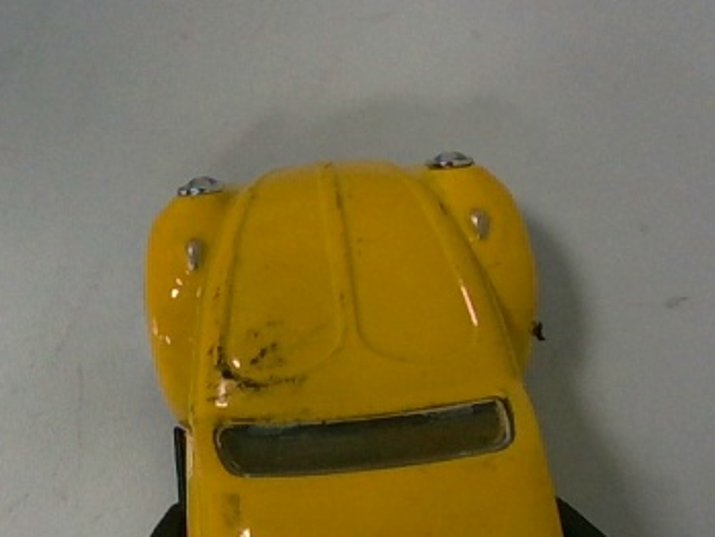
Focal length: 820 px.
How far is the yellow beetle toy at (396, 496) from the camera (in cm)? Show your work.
True size: about 3.6 cm
Edges: (190, 516), (551, 482)
Size in pixels = sqrt((551 - 190)^2 + (516 - 482)^2) = 363 px
Distance from the camera = focal length * true size / size in pixels = 820 * 3.6 / 363 = 8.1 cm
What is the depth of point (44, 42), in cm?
12.4
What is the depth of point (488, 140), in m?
0.120
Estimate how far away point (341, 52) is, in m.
0.123
